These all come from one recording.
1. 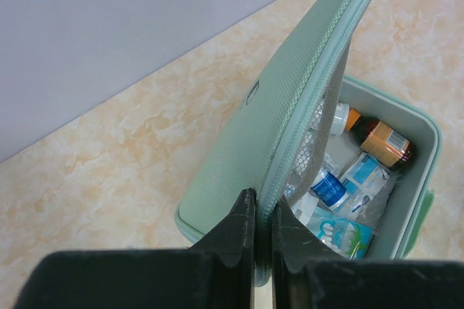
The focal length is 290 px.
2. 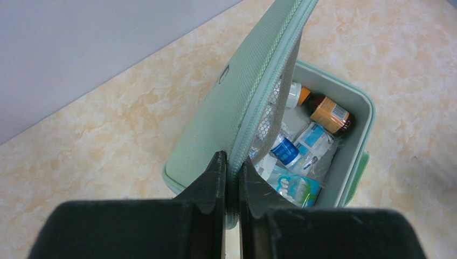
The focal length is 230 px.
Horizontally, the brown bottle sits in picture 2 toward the right.
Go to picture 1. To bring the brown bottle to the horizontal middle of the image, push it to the left.
